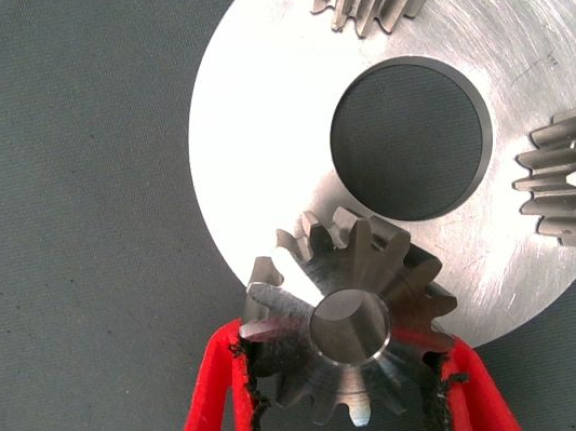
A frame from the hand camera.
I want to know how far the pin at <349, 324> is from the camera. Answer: Approximately 0.082 metres.
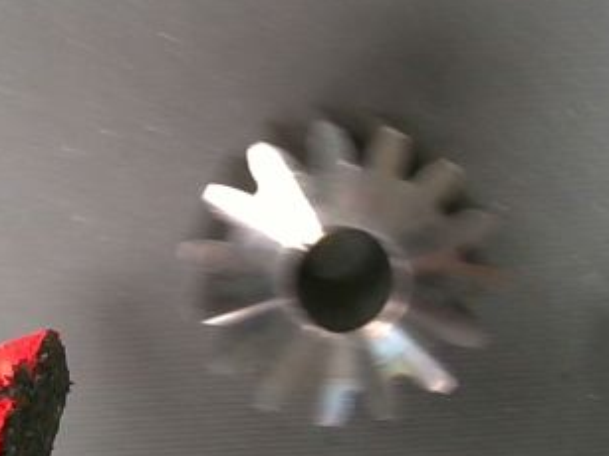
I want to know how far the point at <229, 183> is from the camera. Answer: Approximately 0.123 metres.
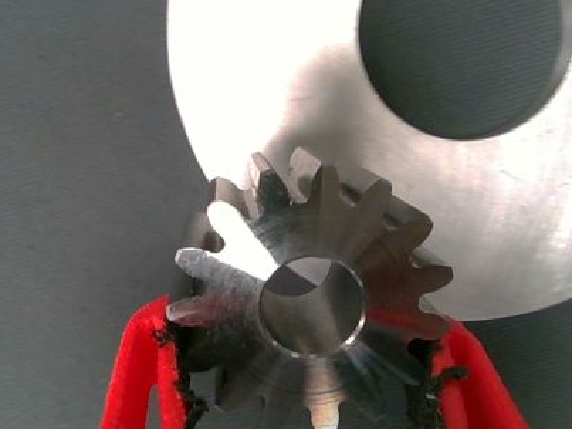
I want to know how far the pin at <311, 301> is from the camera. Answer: Approximately 0.090 metres.
